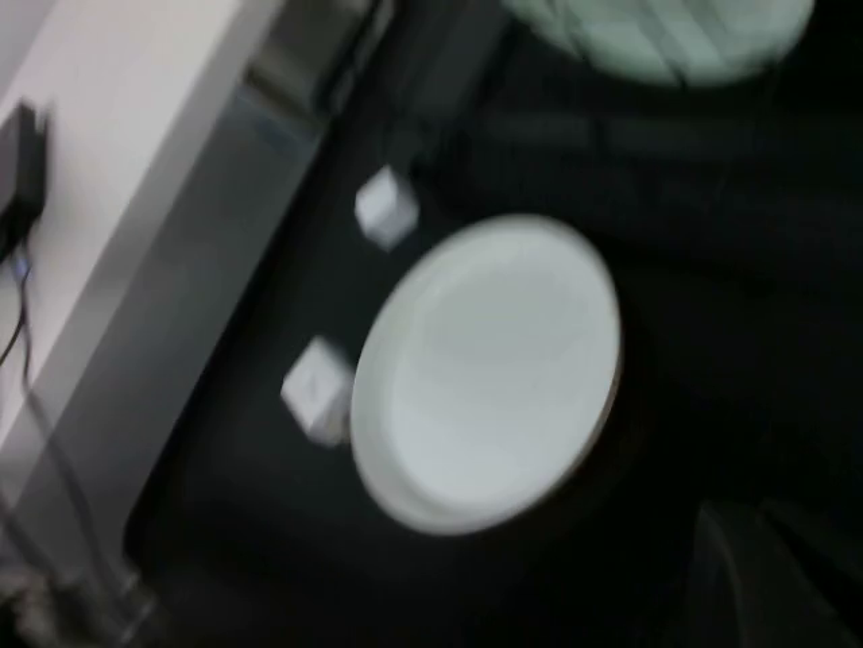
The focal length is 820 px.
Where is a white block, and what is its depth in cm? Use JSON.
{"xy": [387, 208], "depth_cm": 58.5}
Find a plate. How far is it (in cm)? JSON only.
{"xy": [487, 384], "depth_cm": 47.3}
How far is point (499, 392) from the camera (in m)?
0.465
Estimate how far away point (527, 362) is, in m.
0.460
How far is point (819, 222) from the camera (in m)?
0.378
